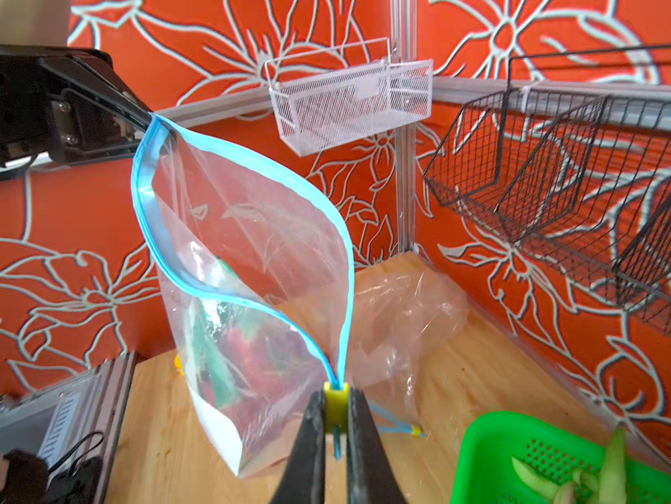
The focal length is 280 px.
What depth does the camera see the yellow zip slider at (336, 398) at? In centimetres, please. Format: JSON

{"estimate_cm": 8.8}

What depth does the camera see pixel (128, 115) at? In centimetres, please. Format: JSON

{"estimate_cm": 20.2}

What depth does the camera see pixel (141, 297) at? In centimetres, please. Format: JSON

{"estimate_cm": 61.4}

What depth does the camera see pixel (378, 341) at? In centimetres, please. Format: JSON

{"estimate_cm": 57.8}

What depth does the camera see pixel (120, 413) at? In centimetres, please. Format: JSON

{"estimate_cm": 54.4}

What depth does the camera see pixel (509, 176) at? In centimetres, please. Format: JSON

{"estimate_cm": 46.4}

Need depth of pixel (369, 247) from the camera. In centimetres, please. Format: JSON

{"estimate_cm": 80.0}

